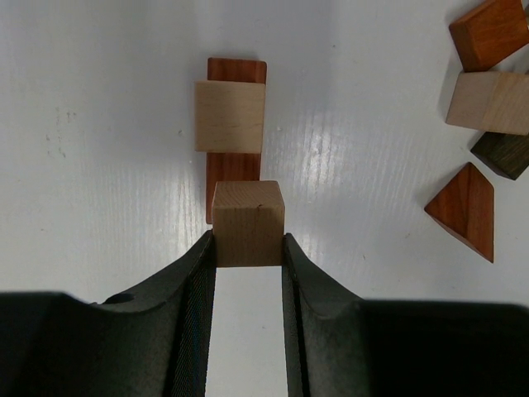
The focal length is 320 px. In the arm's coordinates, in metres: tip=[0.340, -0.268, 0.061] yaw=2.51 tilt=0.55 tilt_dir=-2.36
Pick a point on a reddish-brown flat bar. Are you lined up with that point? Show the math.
Reddish-brown flat bar: pixel (231, 169)
Where the gripper would land: (250, 239)
Gap right in the image ~ -0.008 m
Gap up in the image ~ 0.024 m
Image right, in the arm's axes = (cos(yaw), sin(yaw)) = (cos(2.51), sin(2.51)) = (-0.807, 0.590)
Image up, in the arm's axes = (-sin(yaw), cos(yaw)) = (-0.590, -0.807)
Move = gap right * image right + gap up * image up = -0.008 * (-0.807, 0.590) + 0.024 * (-0.590, -0.807) = (-0.008, -0.024) m
Target = tip + move = (0.340, -0.268) + (-0.008, -0.024) = (0.332, -0.292) m
Distance to move = sqrt((-0.008)**2 + (-0.024)**2) = 0.025 m
Lined up (within 0.02 m)? 0.025 >= 0.02, so no
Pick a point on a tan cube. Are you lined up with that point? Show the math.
Tan cube: pixel (230, 116)
Where the gripper would land: (250, 239)
Gap right in the image ~ -0.008 m
Gap up in the image ~ 0.055 m
Image right, in the arm's axes = (cos(yaw), sin(yaw)) = (cos(2.51), sin(2.51)) = (-0.807, 0.590)
Image up, in the arm's axes = (-sin(yaw), cos(yaw)) = (-0.590, -0.807)
Move = gap right * image right + gap up * image up = -0.008 * (-0.807, 0.590) + 0.055 * (-0.590, -0.807) = (-0.026, -0.049) m
Target = tip + move = (0.340, -0.268) + (-0.026, -0.049) = (0.314, -0.317) m
Distance to move = sqrt((-0.026)**2 + (-0.049)**2) = 0.055 m
Lined up (within 0.02 m)? 0.055 >= 0.02, so no
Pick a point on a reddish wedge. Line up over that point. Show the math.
Reddish wedge: pixel (464, 208)
Where the gripper would land: (250, 239)
Gap right in the image ~ 0.128 m
Gap up in the image ~ -0.001 m
Image right, in the arm's axes = (cos(yaw), sin(yaw)) = (cos(2.51), sin(2.51)) = (-0.807, 0.590)
Image up, in the arm's axes = (-sin(yaw), cos(yaw)) = (-0.590, -0.807)
Move = gap right * image right + gap up * image up = 0.128 * (-0.807, 0.590) + (-0.001) * (-0.590, -0.807) = (-0.103, 0.076) m
Target = tip + move = (0.340, -0.268) + (-0.103, 0.076) = (0.237, -0.192) m
Distance to move = sqrt((-0.103)**2 + 0.076**2) = 0.128 m
Lined up before the move (within 0.02 m)? 0.128 >= 0.02, so no
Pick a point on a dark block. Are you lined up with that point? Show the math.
Dark block: pixel (504, 155)
Where the gripper would land: (250, 239)
Gap right in the image ~ 0.155 m
Gap up in the image ~ 0.029 m
Image right, in the arm's axes = (cos(yaw), sin(yaw)) = (cos(2.51), sin(2.51)) = (-0.807, 0.590)
Image up, in the arm's axes = (-sin(yaw), cos(yaw)) = (-0.590, -0.807)
Move = gap right * image right + gap up * image up = 0.155 * (-0.807, 0.590) + 0.029 * (-0.590, -0.807) = (-0.142, 0.068) m
Target = tip + move = (0.340, -0.268) + (-0.142, 0.068) = (0.198, -0.200) m
Distance to move = sqrt((-0.142)**2 + 0.068**2) = 0.157 m
Lined up (within 0.02 m)? 0.157 >= 0.02, so no
